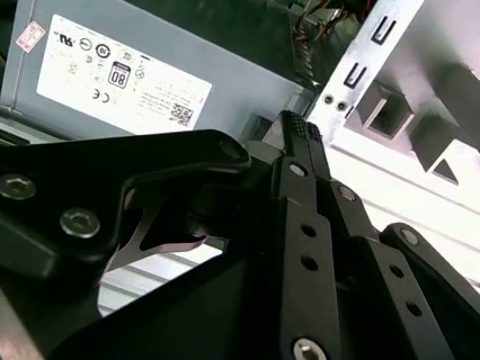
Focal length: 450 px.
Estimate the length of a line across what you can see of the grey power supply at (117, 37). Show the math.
Actual size ≈ 14.7 cm
Edges: (12, 36), (290, 39)
Apparent size = sqrt((290 - 12)^2 + (39 - 36)^2) = 278 px
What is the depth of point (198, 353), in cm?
6.6
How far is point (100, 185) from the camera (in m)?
0.085
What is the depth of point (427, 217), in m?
0.450
